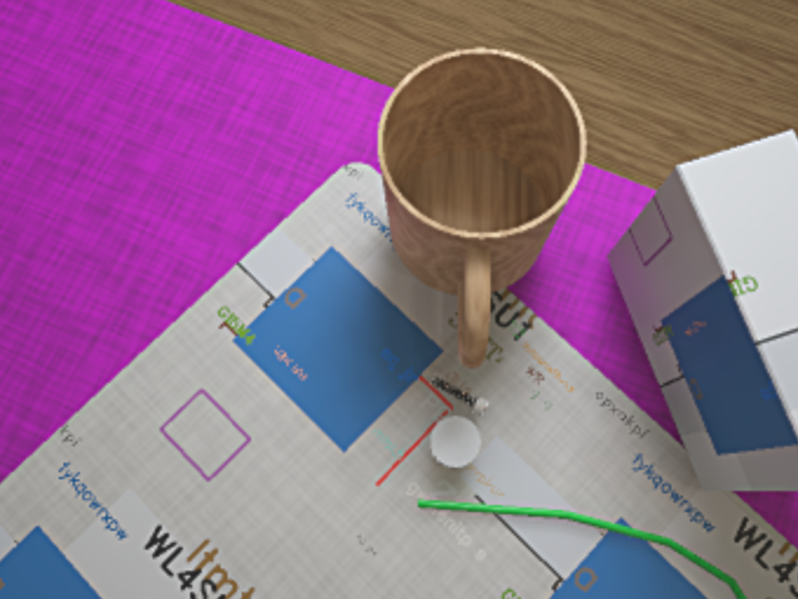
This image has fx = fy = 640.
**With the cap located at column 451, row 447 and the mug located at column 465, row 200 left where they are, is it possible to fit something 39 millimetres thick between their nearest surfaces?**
no

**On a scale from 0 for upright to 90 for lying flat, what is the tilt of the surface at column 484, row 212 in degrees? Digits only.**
90

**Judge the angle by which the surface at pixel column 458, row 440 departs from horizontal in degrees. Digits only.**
0

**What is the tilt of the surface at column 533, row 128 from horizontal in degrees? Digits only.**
89

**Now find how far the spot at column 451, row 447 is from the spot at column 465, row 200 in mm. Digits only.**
116

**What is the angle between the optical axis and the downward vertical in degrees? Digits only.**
17

